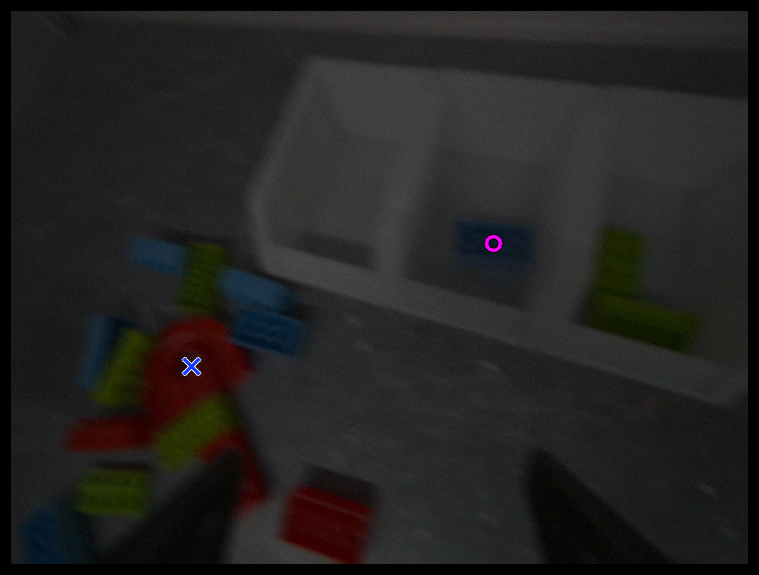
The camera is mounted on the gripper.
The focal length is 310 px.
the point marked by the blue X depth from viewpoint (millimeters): 302
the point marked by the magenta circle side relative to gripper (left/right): right
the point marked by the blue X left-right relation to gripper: left
